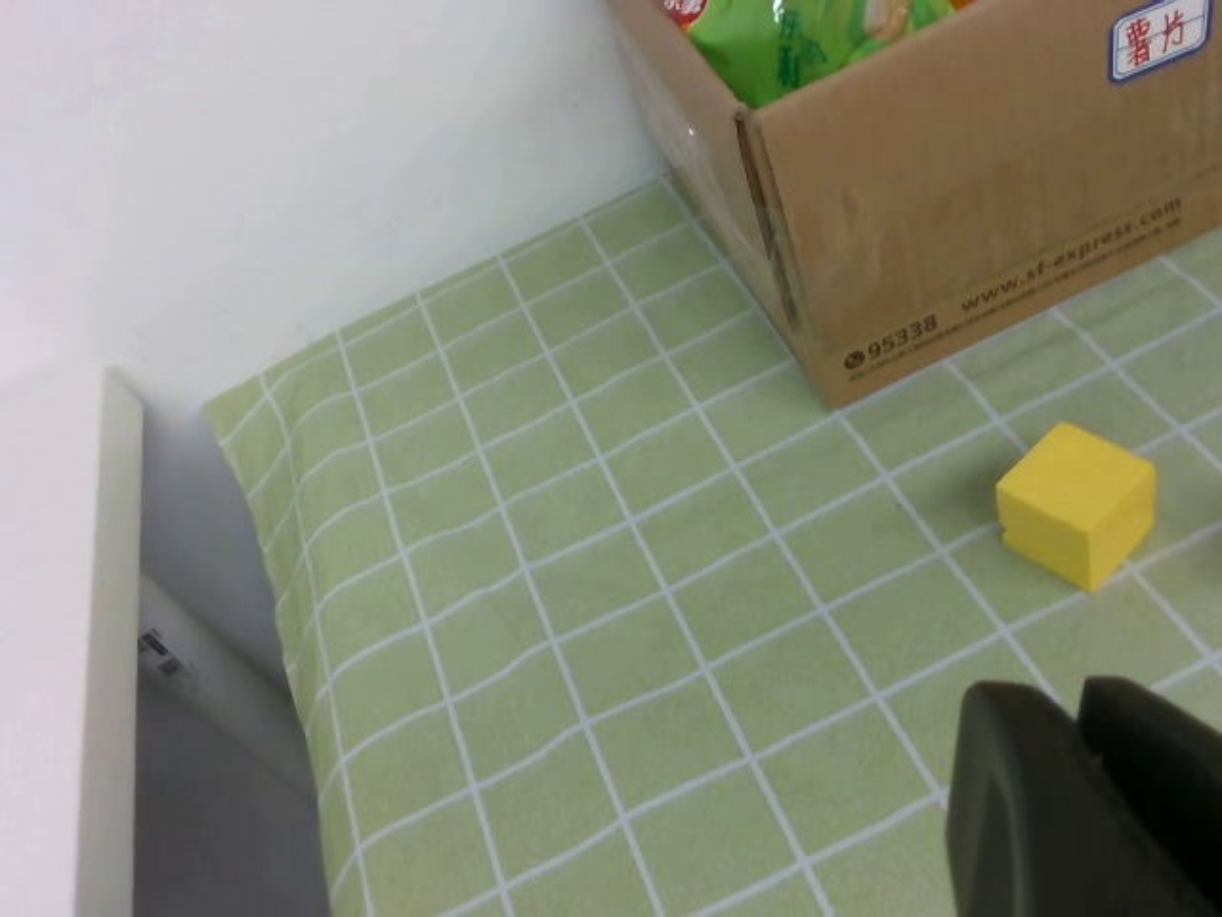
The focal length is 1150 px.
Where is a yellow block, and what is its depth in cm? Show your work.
Location: (1077, 503)
Edges: (1012, 468), (1143, 540)
Size in pixels = √((1143 − 1012)² + (540 − 468)²) = 149 px
Actual size ≈ 5.1 cm
Depth = focal length × actual size / size in pixels = 1150 × 5.1 / 149 = 39.4 cm
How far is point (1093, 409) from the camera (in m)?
0.448
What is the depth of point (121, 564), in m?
0.552
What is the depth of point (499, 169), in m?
0.615
